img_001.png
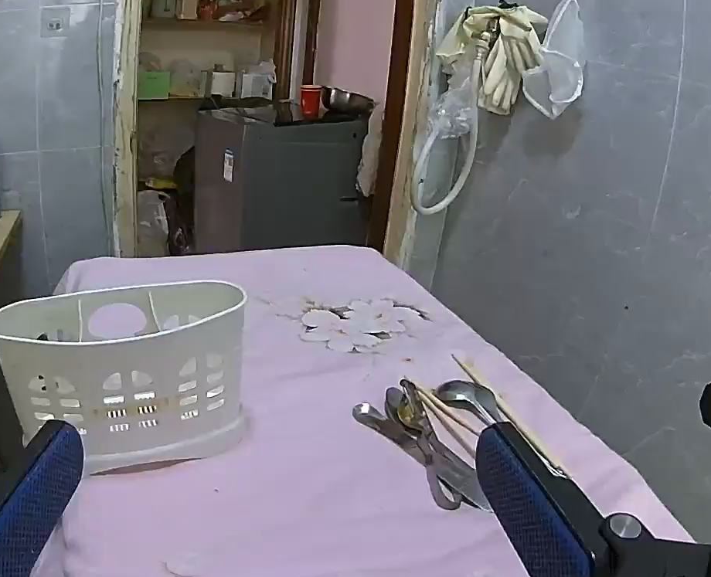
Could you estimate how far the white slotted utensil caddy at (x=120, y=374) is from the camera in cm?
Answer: 28.1 cm
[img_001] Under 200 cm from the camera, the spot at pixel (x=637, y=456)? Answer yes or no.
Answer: yes
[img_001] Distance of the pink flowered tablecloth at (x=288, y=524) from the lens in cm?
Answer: 30.4 cm
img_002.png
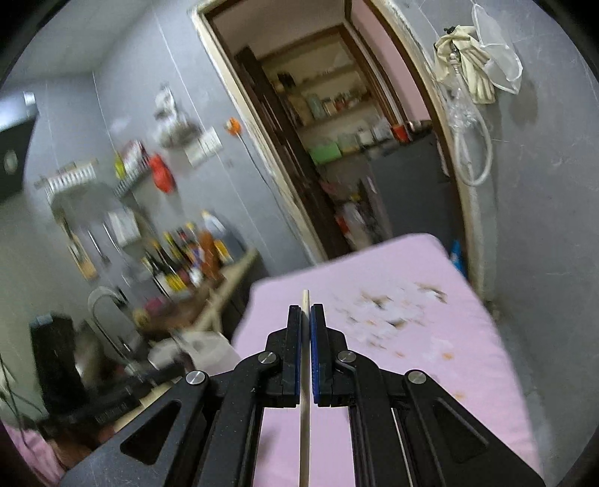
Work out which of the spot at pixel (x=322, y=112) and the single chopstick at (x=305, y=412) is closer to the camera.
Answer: the single chopstick at (x=305, y=412)
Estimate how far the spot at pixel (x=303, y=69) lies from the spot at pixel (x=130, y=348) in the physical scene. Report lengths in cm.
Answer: 239.5 cm
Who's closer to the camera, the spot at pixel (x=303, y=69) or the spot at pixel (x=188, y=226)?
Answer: the spot at pixel (x=188, y=226)
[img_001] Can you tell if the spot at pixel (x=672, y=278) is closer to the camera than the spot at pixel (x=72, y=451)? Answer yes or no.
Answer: no
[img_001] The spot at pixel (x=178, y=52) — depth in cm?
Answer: 195.8 cm
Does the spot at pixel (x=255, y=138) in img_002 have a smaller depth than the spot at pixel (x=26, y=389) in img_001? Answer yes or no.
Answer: no
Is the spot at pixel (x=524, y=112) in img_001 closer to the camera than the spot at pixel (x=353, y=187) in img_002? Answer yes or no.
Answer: yes
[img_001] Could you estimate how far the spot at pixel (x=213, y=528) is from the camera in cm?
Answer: 28.8 cm
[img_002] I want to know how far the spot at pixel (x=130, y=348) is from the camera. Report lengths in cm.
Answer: 63.6 cm
